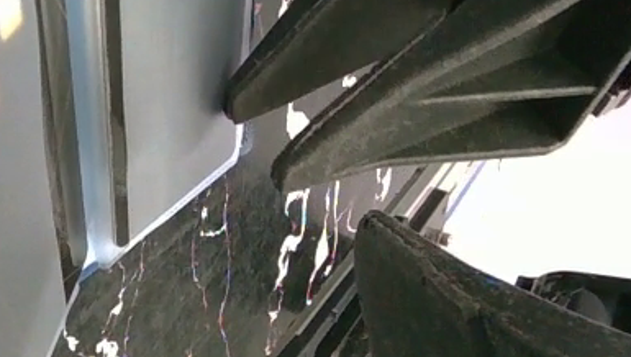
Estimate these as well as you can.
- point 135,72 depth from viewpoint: 15.1 centimetres
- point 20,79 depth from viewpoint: 11.8 centimetres
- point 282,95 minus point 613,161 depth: -47.4 centimetres
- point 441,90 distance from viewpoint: 16.9 centimetres
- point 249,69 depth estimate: 18.2 centimetres
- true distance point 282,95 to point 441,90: 4.6 centimetres
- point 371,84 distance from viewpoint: 16.7 centimetres
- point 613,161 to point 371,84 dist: 55.7 centimetres
